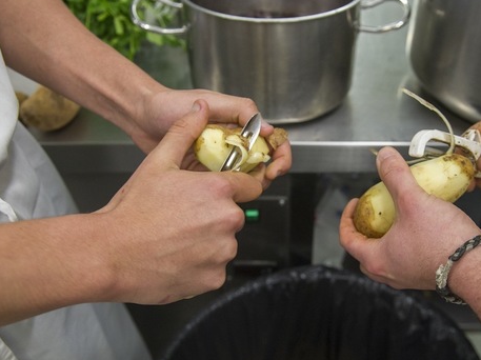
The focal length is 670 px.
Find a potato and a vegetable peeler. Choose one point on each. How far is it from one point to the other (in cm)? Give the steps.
Potato: at (427, 177), depth ≈ 64.0 cm
Vegetable peeler: at (475, 151), depth ≈ 66.2 cm
Offset across the image ≈ 5.8 cm
Depth offset = 66.2 − 64.0 = 2.2 cm
Distance = √(offset across the image² + depth offset²) = √(5.8² + 2.2²) = 6.2 cm
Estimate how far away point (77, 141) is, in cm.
80.6
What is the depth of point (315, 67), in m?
0.765
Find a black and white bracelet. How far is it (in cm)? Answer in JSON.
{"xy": [462, 253], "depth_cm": 54.6}
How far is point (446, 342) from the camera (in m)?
0.909
